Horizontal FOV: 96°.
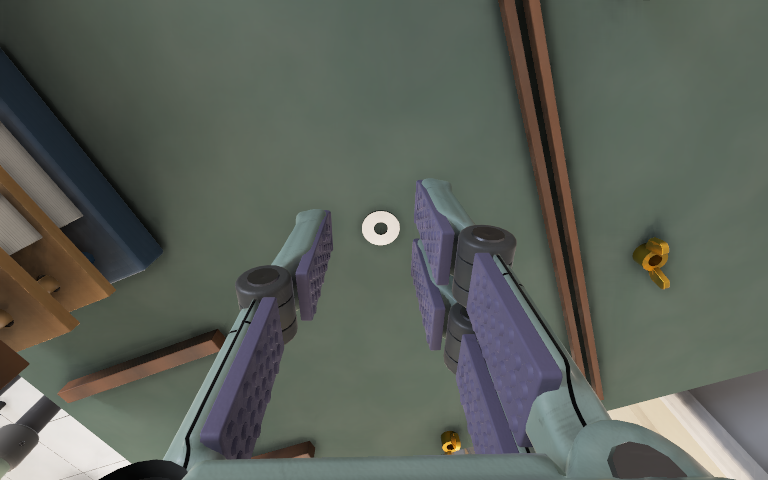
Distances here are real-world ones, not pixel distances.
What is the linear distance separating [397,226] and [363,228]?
0.85 inches

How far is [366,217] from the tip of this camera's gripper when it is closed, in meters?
0.088

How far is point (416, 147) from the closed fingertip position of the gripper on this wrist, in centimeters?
9.2

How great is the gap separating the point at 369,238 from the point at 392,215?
0.022 m

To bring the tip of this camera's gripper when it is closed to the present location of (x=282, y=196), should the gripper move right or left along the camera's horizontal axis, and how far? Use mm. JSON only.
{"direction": "left", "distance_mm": 58}

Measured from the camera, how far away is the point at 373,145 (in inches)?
7.81

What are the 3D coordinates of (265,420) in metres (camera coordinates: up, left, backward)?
(-0.159, 0.104, -0.305)

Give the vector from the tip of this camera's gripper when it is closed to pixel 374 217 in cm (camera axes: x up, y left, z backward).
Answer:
(1.8, 0.2, -8.6)

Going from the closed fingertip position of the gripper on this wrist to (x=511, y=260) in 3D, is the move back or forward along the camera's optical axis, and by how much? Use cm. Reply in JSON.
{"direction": "back", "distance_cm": 4.1}

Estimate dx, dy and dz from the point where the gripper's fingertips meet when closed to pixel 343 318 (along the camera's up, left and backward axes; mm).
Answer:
(-54, 26, -125)

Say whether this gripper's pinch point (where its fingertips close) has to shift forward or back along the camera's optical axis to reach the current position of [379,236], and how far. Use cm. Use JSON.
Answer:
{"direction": "forward", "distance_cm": 9.2}

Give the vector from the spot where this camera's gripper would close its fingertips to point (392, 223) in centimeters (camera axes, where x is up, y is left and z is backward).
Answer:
(1.4, -1.0, -8.8)

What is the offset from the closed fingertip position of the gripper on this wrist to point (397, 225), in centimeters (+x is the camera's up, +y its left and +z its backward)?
(1.3, -1.3, -8.9)

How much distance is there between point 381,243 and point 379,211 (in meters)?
0.022

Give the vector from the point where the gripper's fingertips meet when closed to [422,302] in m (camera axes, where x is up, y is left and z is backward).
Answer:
(-0.018, -0.018, 0.006)

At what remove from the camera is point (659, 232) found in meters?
0.229

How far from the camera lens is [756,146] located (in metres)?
0.204

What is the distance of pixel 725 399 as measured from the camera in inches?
14.78

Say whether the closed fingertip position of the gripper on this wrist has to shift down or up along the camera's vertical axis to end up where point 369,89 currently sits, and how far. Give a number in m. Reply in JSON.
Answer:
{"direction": "up", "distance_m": 0.084}

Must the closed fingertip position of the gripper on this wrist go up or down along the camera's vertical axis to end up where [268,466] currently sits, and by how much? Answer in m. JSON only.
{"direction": "down", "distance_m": 0.023}
